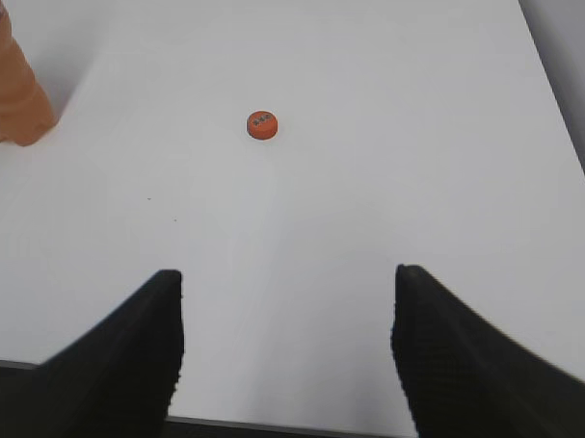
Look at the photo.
### Can you tell how much farther the camera is from the surface at [48, 7] than from the surface at [2, 398]? Tell me briefly.
Something like 19.0 inches.

### Can you tell how much farther the camera is from the surface at [282, 177] than from the surface at [279, 346]? Tell me briefly.
Something like 3.4 inches.

### Can you tell how much farther the camera is from the surface at [148, 238] than from the surface at [196, 436]? Tell me briefly.
Something like 2.4 inches.

### Tell me the distance between the camera and the surface at [115, 36]. Tell me briefly.
Looks like 20.8 inches.

